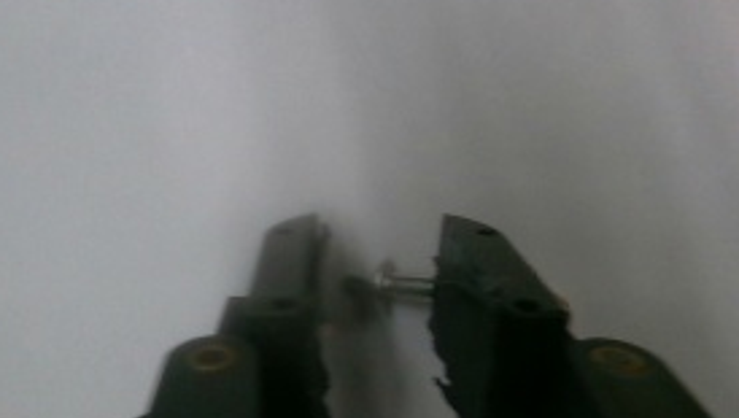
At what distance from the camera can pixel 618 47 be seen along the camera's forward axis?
0.129 metres

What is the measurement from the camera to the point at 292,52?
124 millimetres

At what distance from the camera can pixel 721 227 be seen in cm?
12.1

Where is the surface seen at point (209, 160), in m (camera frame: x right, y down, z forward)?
(-0.033, -0.010, 0.117)

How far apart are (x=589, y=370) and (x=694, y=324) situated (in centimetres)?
6.0

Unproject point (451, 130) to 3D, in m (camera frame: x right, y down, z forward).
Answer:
(0.016, -0.016, 0.122)

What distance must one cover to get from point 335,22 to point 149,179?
51 mm

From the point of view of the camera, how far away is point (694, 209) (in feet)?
0.400

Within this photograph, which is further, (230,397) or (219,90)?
(219,90)

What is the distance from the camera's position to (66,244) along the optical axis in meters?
0.111

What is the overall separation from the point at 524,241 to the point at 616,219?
19 mm

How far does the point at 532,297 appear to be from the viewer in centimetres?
7.5

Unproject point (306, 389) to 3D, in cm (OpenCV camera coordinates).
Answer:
(-0.8, 2.3, 7.3)

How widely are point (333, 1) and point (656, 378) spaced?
95 millimetres

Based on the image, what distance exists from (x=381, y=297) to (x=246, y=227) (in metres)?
0.030

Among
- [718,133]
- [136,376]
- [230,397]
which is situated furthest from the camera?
[718,133]

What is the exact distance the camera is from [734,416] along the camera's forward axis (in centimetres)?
11.3

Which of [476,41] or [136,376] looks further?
[476,41]

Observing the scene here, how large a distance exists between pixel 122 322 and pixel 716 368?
0.113m

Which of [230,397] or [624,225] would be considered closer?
[230,397]

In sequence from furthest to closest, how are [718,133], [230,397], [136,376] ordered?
1. [718,133]
2. [136,376]
3. [230,397]

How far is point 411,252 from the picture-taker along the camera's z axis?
116 millimetres

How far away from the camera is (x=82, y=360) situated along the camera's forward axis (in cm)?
10.6
